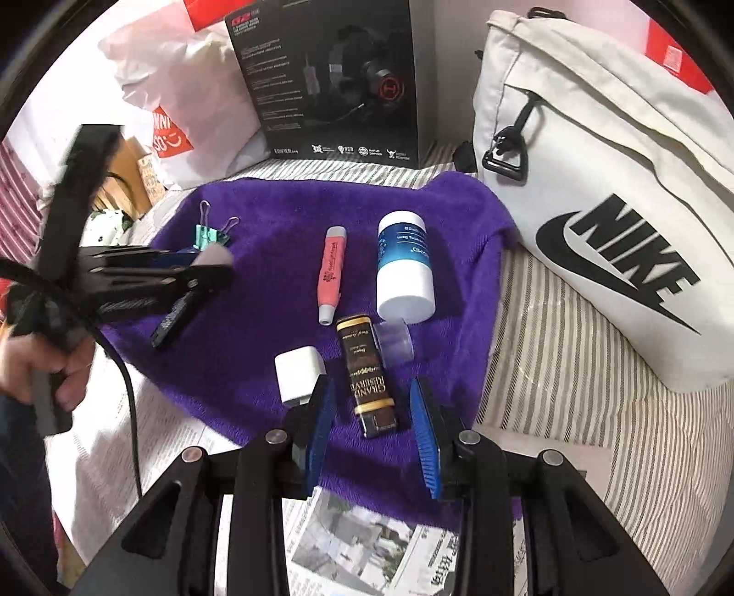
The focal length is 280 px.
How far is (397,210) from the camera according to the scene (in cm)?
21.8

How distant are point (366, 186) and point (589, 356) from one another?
22.3 centimetres

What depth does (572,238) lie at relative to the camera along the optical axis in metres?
0.153

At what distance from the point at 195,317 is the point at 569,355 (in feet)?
0.996

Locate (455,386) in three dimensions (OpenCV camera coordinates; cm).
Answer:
(4.4, 4.0, 14.2)

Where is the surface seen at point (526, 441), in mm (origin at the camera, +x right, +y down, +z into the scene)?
(93, 79, 140)

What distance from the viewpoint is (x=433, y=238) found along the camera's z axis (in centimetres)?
21.1

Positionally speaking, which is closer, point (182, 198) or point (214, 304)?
point (214, 304)

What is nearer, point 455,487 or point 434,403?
point 455,487

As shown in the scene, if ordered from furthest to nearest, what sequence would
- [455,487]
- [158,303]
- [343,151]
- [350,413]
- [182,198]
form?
[182,198], [343,151], [350,413], [158,303], [455,487]

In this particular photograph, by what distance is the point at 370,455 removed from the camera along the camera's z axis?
0.483ft

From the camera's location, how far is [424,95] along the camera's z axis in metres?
0.228

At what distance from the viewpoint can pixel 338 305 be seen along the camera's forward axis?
0.202 m

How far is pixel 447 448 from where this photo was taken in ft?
0.243

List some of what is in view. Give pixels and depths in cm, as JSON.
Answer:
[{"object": "white Nike bag", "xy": [596, 183], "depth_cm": 11.9}, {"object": "blue-and-white bottle", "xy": [406, 266], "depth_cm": 16.9}, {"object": "black-and-gold tube", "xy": [367, 372], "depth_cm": 16.4}, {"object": "striped sheet", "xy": [550, 344], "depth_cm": 17.1}, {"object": "pink marker", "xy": [330, 271], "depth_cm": 20.3}, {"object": "white charger plug", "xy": [298, 372], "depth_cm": 15.1}]

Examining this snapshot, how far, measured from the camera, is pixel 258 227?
0.261 meters

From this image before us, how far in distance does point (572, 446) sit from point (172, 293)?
0.257m

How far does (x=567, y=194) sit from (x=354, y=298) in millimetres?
167
